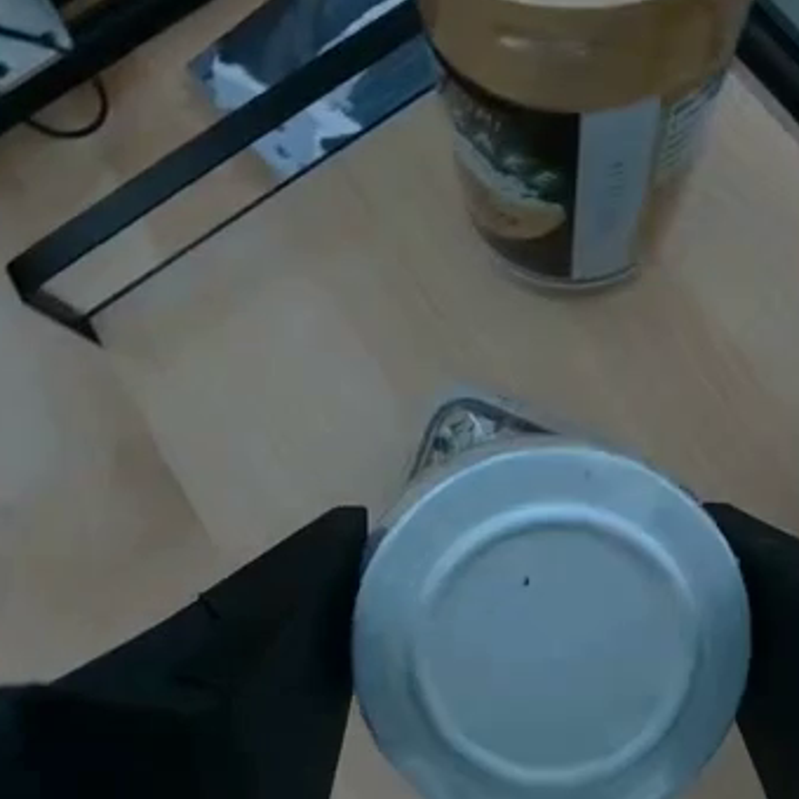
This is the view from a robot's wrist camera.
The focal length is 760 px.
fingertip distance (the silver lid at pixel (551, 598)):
2.7cm.
